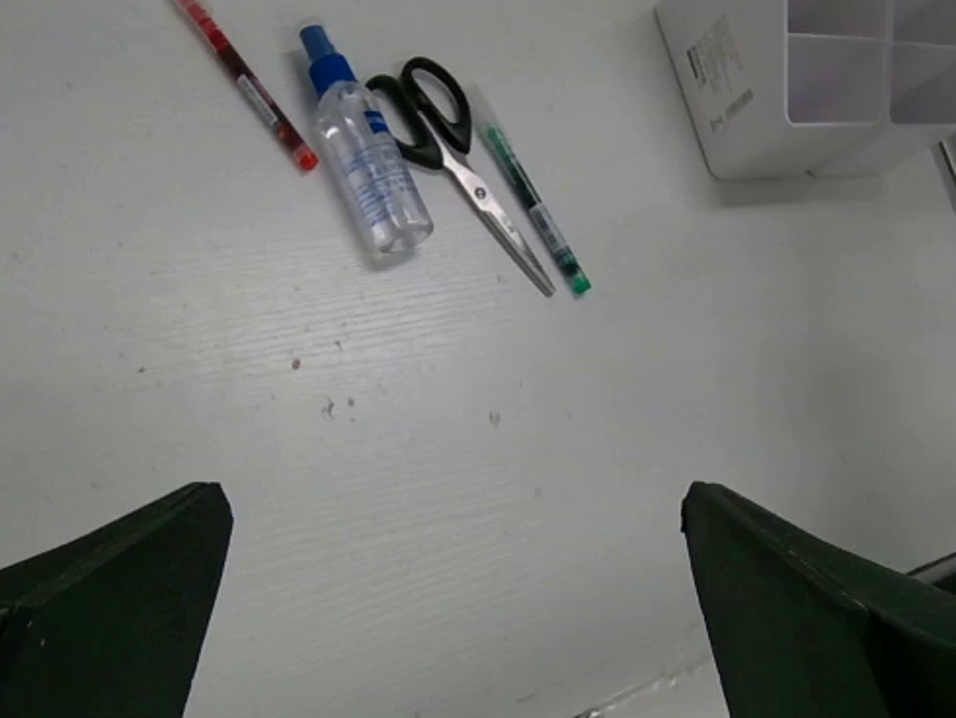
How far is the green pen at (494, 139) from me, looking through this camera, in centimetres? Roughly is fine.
The camera is 45 centimetres from the green pen at (494, 139).
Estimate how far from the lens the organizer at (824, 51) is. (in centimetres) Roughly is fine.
48 centimetres, roughly.
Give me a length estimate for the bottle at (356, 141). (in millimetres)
It's 131 millimetres long.
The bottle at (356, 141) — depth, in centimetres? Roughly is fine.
Somewhere near 39 centimetres.
